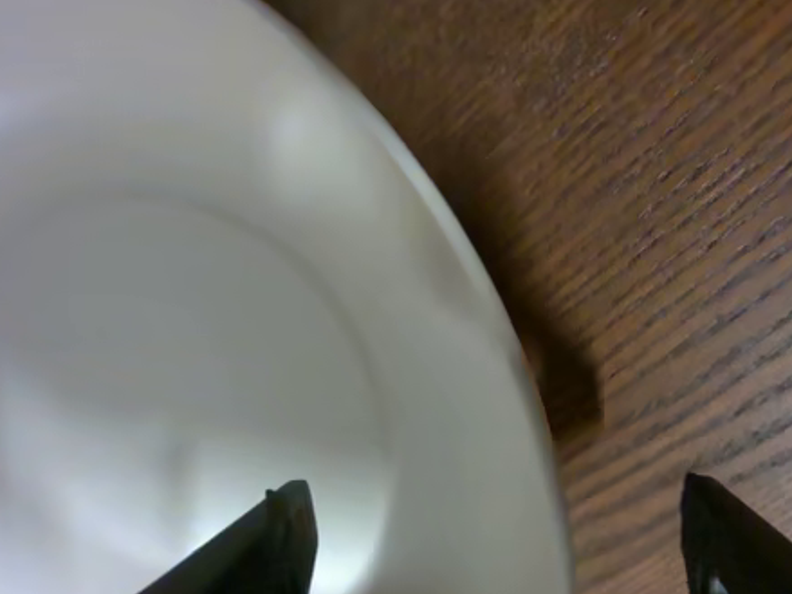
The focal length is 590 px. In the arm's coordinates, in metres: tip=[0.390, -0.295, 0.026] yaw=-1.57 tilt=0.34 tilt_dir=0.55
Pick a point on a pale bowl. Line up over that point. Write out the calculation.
Pale bowl: at (130, 338)
Spot straight below the gripper: (503, 459)
Offset right in the image ≈ -0.087 m
Offset up in the image ≈ 0.020 m
Image right, in the arm's axes = (cos(yaw), sin(yaw)) = (cos(-1.57), sin(-1.57)) = (0.001, -1.000)
Image up, in the arm's axes = (-sin(yaw), cos(yaw)) = (1.000, 0.001)
Move = offset right * image right + offset up * image up = -0.087 * (0.001, -1.000) + 0.020 * (1.000, 0.001) = (0.020, 0.087) m
New position = tip + move = (0.390, -0.295) + (0.020, 0.087) = (0.410, -0.208) m
Distance to move = sqrt(0.020^2 + 0.087^2) = 0.089 m
Lined up before moving (within 0.02 m)? 0.089 >= 0.02, so no
